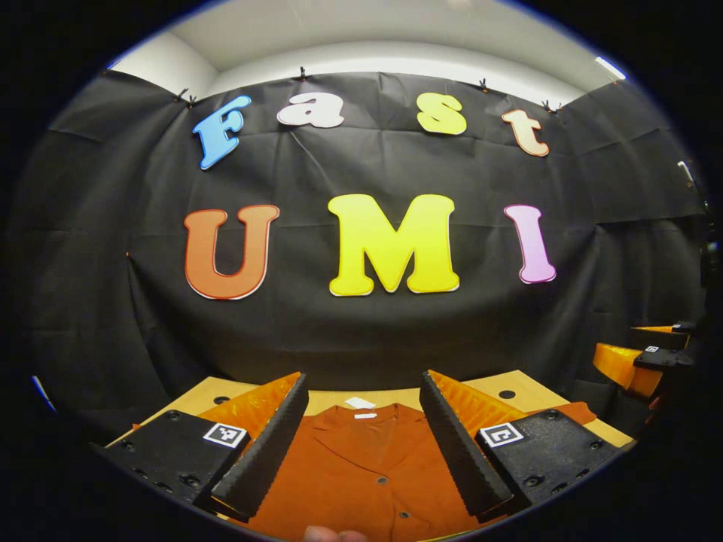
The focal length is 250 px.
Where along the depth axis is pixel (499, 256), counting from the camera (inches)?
24.5 in
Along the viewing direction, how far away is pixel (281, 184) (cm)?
61.4 cm
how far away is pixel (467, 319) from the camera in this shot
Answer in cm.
62.2 cm
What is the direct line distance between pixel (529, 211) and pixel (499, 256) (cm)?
22.0 cm
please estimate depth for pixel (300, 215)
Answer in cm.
61.3 cm
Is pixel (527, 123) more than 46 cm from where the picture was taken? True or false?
True
